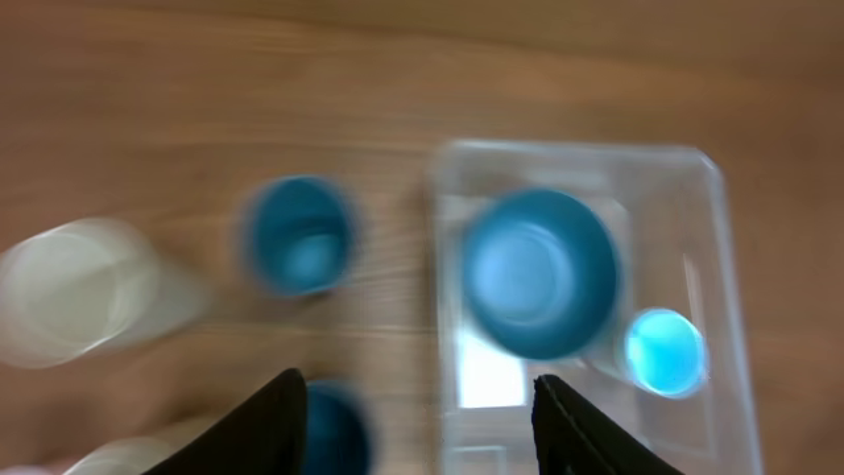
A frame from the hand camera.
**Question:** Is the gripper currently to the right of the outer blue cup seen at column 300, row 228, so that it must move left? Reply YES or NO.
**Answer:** YES

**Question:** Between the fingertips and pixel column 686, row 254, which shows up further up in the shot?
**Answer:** pixel column 686, row 254

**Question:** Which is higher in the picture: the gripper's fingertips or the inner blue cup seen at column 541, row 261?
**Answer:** the inner blue cup seen at column 541, row 261

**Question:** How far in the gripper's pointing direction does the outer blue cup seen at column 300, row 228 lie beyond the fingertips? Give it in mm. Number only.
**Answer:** 303

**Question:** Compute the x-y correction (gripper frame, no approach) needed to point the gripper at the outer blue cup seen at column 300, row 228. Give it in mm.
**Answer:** left 119, then down 101

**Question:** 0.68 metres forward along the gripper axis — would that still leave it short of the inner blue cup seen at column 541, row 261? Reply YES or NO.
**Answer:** NO

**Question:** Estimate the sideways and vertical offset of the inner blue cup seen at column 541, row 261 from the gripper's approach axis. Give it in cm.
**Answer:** right 13.3, then down 16.4

